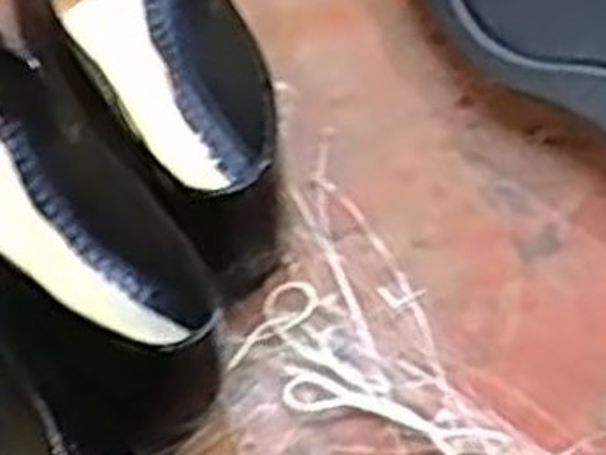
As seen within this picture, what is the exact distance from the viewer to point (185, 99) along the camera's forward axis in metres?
0.526

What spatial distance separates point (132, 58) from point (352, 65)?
0.097 metres

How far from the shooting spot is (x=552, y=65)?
1.707 ft

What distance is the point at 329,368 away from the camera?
0.477 metres

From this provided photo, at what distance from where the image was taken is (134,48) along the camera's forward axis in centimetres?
53.9

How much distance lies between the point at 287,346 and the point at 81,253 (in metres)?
0.088

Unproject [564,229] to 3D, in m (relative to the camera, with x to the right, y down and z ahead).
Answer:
(0.103, 0.000, 0.515)

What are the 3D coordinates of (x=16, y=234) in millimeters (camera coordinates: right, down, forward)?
(-115, 3, 488)

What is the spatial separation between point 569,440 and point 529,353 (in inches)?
1.39

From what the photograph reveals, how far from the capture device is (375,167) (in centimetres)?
52.8

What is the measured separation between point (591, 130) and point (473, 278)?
0.079 metres

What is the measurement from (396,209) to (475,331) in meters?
0.060

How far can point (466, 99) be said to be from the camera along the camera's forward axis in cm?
55.1

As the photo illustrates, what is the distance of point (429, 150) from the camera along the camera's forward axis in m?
0.533

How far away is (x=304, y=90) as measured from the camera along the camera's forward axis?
547mm

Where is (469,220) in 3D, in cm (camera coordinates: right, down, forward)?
(6.6, -0.3, 51.6)

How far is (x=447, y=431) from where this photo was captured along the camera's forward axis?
0.464m

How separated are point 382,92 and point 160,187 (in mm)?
137
